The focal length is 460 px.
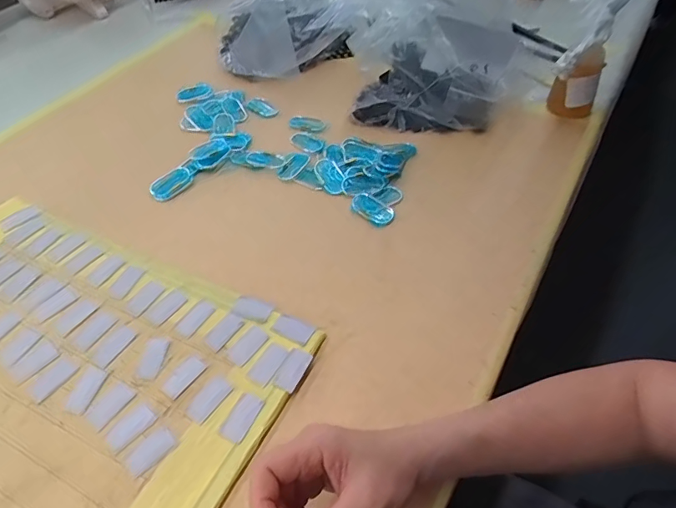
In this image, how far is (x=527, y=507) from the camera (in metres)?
0.527

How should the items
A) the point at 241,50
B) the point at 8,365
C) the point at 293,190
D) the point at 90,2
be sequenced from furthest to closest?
the point at 90,2, the point at 241,50, the point at 293,190, the point at 8,365

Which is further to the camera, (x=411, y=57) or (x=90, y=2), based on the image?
(x=90, y=2)

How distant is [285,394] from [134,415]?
0.139 meters

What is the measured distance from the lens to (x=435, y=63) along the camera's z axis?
697 millimetres

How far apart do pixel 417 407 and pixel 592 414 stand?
14.2cm

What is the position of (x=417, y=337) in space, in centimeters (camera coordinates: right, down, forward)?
(8.2, 8.5, 47.5)

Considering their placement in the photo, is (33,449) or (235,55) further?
(235,55)

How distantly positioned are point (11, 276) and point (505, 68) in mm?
775

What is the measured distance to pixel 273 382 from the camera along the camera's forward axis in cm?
44.1

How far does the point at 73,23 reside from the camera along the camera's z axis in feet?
3.169

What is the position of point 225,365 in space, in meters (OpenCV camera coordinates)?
(-0.110, 0.109, 0.454)

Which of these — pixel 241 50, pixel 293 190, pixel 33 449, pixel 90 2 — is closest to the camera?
pixel 33 449

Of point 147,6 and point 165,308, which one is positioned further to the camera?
point 147,6

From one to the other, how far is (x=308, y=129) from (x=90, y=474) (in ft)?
1.724

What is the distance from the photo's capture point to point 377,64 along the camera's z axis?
744 millimetres

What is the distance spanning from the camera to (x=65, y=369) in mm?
456

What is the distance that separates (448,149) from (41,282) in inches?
22.63

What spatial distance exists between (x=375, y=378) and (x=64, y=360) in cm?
30.9

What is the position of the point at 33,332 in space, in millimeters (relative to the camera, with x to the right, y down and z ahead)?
(-316, 82, 482)

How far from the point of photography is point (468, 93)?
63.0 cm

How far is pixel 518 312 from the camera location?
48.3cm

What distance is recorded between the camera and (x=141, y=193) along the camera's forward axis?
2.146 ft
